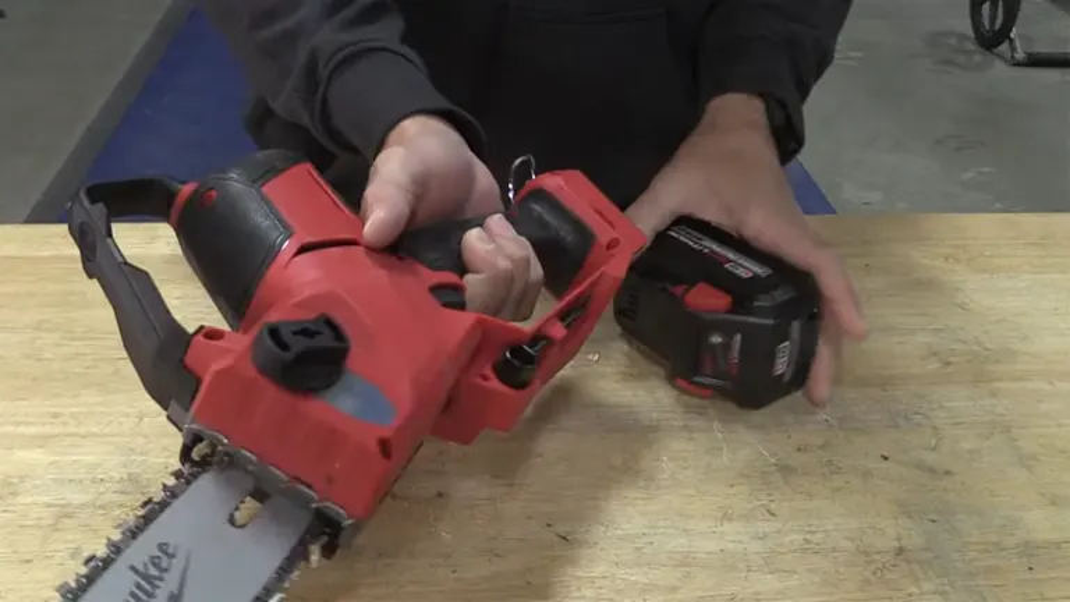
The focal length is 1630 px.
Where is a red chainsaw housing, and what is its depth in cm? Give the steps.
Location: (385, 343)
Endpoints: (192, 410), (640, 247)
Size in pixels = √((640 - 192)² + (410 - 247)²) = 477 px
Actual size ≈ 24.7 cm
Depth = focal length · actual size / size in pixels = 1630 · 24.7 / 477 = 84.4 cm
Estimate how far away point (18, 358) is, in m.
1.016
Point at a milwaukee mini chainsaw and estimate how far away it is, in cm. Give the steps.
Location: (319, 364)
Endpoints: (60, 590), (603, 197)
Size in pixels = √((603 - 60)² + (590 - 197)²) = 670 px
Actual size ≈ 34.5 cm
Depth = focal length · actual size / size in pixels = 1630 · 34.5 / 670 = 83.9 cm
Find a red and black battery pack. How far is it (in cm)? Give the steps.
Location: (720, 315)
Endpoints: (633, 265), (810, 365)
Size in pixels = √((810 - 633)² + (365 - 265)²) = 203 px
Actual size ≈ 12.6 cm
Depth = focal length · actual size / size in pixels = 1630 · 12.6 / 203 = 101.2 cm
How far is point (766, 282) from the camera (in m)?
0.996
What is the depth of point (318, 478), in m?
0.810
